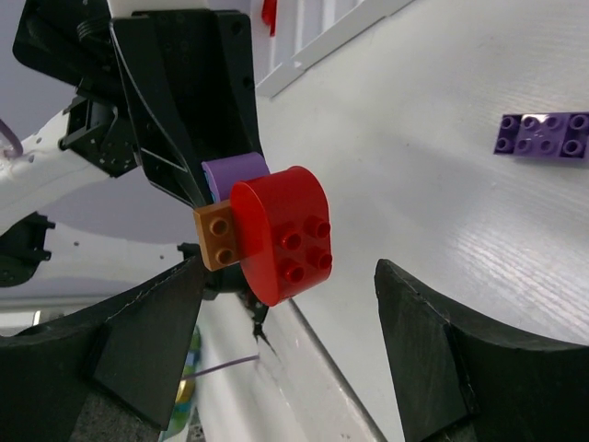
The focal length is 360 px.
Can you say whether the gripper must move left to come in line with the purple lego at x=530, y=135, which is not moving?
no

In this wrist-camera shot, is the red lego at x=281, y=211 to the right or the left of the purple lego at x=530, y=135?
left

Where is the red lego at x=281, y=211 vertically in the frame compared to the purple lego at x=530, y=135, up or down?
down

If the red lego at x=281, y=211 is the reference, is the purple lego at x=530, y=135 closer to the camera or farther away?
farther

